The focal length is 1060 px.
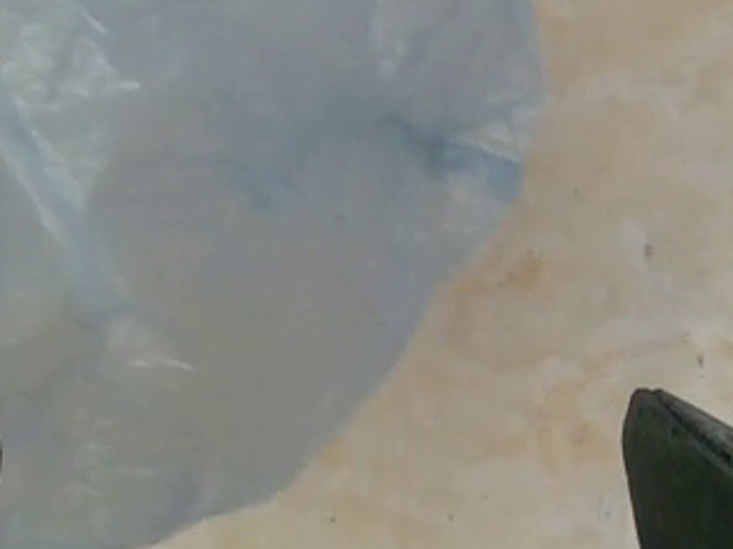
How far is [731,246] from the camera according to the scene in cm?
49.5

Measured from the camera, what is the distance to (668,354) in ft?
1.595

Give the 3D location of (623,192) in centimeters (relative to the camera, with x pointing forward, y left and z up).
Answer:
(51.3, -12.3, 3.9)

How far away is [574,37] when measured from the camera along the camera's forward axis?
21.34 inches

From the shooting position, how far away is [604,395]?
0.486 m

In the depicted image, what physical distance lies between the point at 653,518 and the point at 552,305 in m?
0.367

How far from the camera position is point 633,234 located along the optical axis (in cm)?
50.6

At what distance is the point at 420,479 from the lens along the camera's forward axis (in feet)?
1.607

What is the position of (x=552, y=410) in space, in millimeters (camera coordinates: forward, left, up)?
(488, -85, -62)

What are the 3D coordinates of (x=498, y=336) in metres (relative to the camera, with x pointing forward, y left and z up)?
(0.503, -0.062, -0.029)

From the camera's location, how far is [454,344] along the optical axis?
50.6cm

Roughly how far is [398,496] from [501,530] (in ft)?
0.161

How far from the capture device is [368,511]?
0.490 meters

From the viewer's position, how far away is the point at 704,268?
494mm
